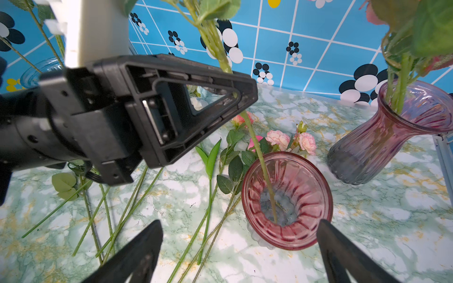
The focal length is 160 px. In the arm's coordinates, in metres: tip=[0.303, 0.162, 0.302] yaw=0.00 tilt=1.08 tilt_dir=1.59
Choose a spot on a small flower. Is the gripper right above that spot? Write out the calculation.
Small flower: pixel (276, 138)
Going straight down, the gripper lands at: (241, 249)
Gap right in the image ≈ 0.093 m
Gap up in the image ≈ 0.218 m
Image right, in the arm's axes = (cos(yaw), sin(yaw)) = (cos(0.00), sin(0.00)) = (1.000, 0.000)
Image up, in the arm's axes = (-sin(yaw), cos(yaw)) = (0.000, 1.000)
Move = gap right * image right + gap up * image up = 0.093 * (1.000, 0.000) + 0.218 * (0.000, 1.000) = (0.093, 0.218) m
Goal = tip + move = (0.303, 0.162) + (0.093, 0.218) = (0.396, 0.380) m
Distance to move = sqrt(0.093^2 + 0.218^2) = 0.237 m
Lined up (within 0.02 m)? 0.237 >= 0.02, so no
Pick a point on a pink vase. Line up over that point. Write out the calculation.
Pink vase: pixel (364, 151)
Going straight down, the gripper lands at: (241, 249)
Gap right in the image ≈ 0.243 m
Gap up in the image ≈ 0.146 m
Image right, in the arm's axes = (cos(yaw), sin(yaw)) = (cos(0.00), sin(0.00)) = (1.000, 0.000)
Image up, in the arm's axes = (-sin(yaw), cos(yaw)) = (0.000, 1.000)
Move = gap right * image right + gap up * image up = 0.243 * (1.000, 0.000) + 0.146 * (0.000, 1.000) = (0.243, 0.146) m
Goal = tip + move = (0.303, 0.162) + (0.243, 0.146) = (0.546, 0.308) m
Distance to move = sqrt(0.243^2 + 0.146^2) = 0.283 m
Lined up already (within 0.02 m)? 0.283 >= 0.02, so no
